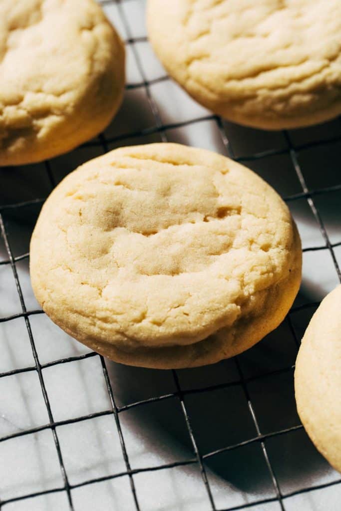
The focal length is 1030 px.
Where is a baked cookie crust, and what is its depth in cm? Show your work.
Position in the image: (165, 256)
Edges: (32, 248), (300, 264)
Size in the image = √((300 − 32)² + (264 − 248)²) = 268 px
Actual size ≈ 7.8 cm
Depth = focal length × actual size ÷ size in the image = 1030 × 7.8 ÷ 268 = 30.0 cm
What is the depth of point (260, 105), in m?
0.324
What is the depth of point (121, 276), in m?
0.293
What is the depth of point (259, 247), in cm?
30.1
